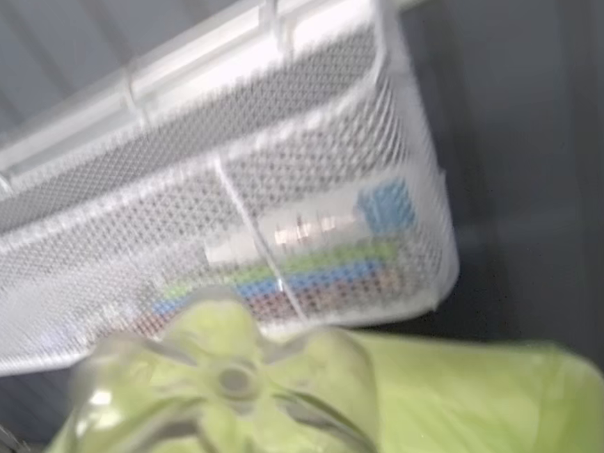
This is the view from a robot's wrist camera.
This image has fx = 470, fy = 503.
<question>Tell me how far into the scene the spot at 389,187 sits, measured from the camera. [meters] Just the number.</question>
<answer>0.255</answer>
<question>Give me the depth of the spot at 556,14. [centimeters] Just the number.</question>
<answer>28.3</answer>
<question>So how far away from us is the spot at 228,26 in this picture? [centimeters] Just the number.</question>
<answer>27.1</answer>
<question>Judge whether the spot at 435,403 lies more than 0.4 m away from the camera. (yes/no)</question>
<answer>no</answer>
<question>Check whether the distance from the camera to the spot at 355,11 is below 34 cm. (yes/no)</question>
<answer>yes</answer>
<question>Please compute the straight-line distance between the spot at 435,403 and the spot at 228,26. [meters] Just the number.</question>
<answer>0.226</answer>
